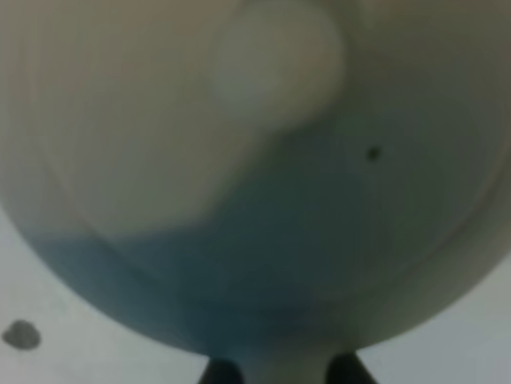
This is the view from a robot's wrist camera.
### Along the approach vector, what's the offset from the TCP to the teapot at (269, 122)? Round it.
4 centimeters.

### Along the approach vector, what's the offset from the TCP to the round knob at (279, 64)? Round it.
4 centimeters.

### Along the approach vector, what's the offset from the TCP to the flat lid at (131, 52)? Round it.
4 centimeters.

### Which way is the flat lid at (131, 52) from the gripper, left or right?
From what I can see, left.

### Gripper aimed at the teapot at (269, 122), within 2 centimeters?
Nope

